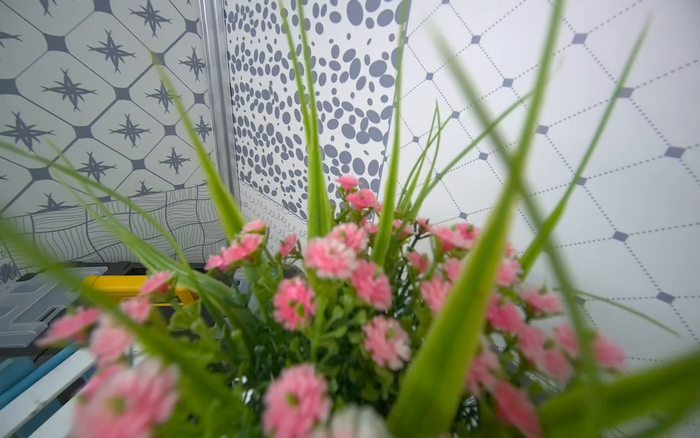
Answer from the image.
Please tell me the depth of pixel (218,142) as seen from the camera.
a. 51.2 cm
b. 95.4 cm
a.
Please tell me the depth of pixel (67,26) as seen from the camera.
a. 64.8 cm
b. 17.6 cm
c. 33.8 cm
c.
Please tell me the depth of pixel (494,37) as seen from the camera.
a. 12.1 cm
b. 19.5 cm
b.
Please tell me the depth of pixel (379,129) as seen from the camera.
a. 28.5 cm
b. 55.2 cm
a.
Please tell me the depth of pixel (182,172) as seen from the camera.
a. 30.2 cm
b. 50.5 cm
b.
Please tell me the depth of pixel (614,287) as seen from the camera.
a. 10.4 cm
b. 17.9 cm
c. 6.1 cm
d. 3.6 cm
b.
